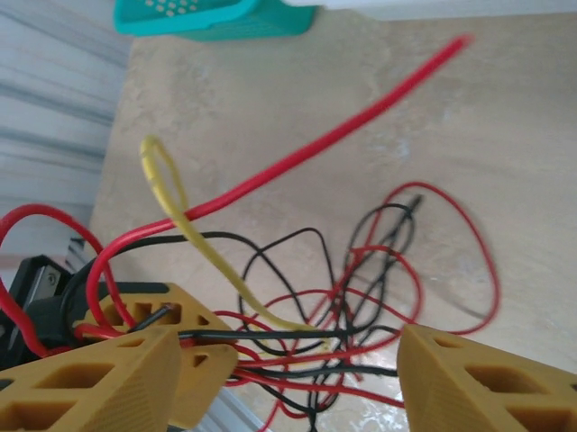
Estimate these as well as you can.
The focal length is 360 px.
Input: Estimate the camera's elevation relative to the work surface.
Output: 295 millimetres.
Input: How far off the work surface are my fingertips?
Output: 218 millimetres.
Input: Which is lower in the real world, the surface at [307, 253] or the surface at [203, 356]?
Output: The surface at [307, 253].
